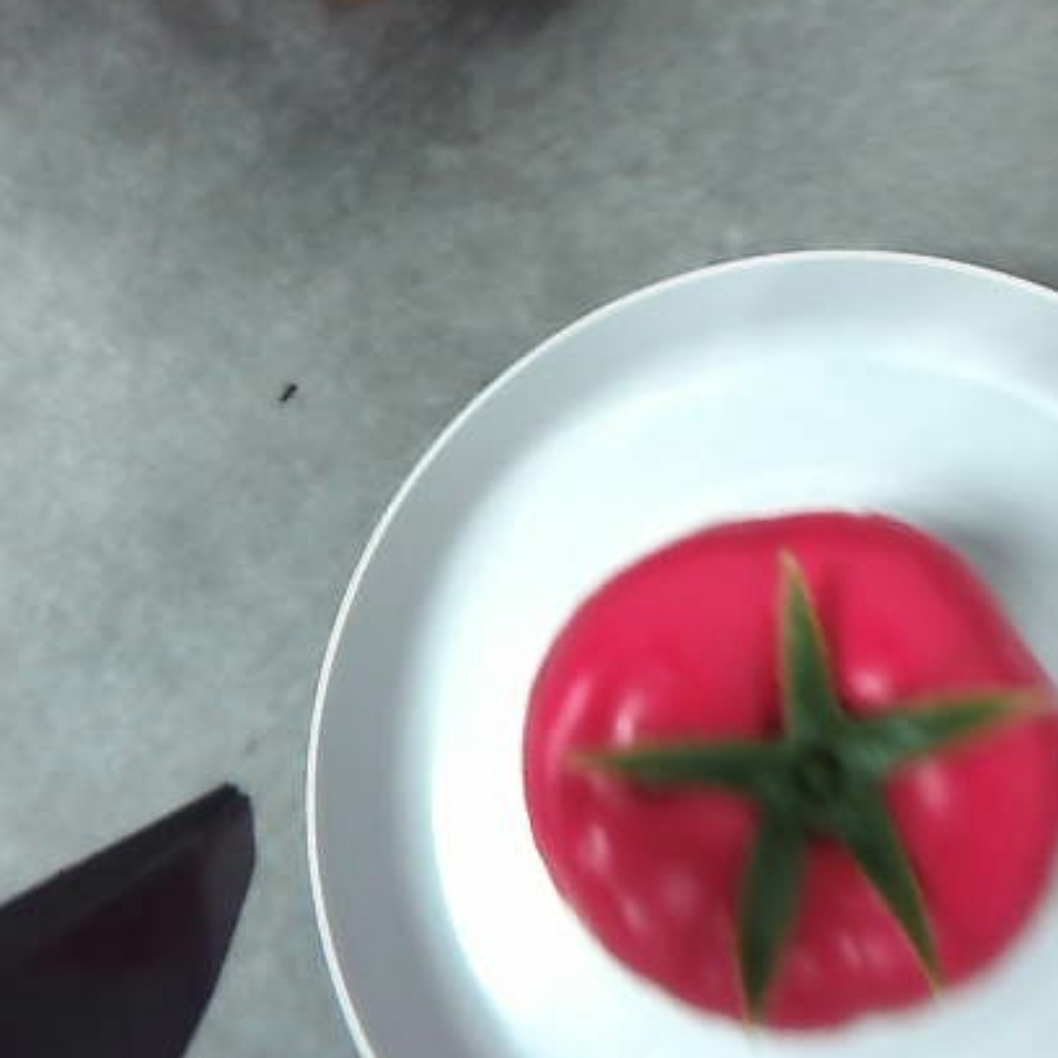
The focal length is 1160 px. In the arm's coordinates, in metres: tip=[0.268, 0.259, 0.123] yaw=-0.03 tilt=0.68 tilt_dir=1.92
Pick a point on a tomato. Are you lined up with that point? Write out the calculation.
Tomato: pixel (800, 761)
Where the gripper would land, going straight down: (745, 824)
Error right in the image ~ 0.008 m
Error up in the image ~ 0.007 m
Image right, in the arm's axes = (cos(yaw), sin(yaw)) = (cos(-0.03), sin(-0.03)) = (1.000, -0.030)
Image up, in the arm's axes = (-sin(yaw), cos(yaw)) = (0.030, 1.000)
Move = error right * image right + error up * image up = 0.008 * (1.000, -0.030) + 0.007 * (0.030, 1.000) = (0.008, 0.007) m
New position = tip + move = (0.268, 0.259) + (0.008, 0.007) = (0.276, 0.266) m
Distance to move = sqrt(0.008**2 + 0.007**2) = 0.011 m
Lined up (within 0.02 m)? 0.011 < 0.02, so yes
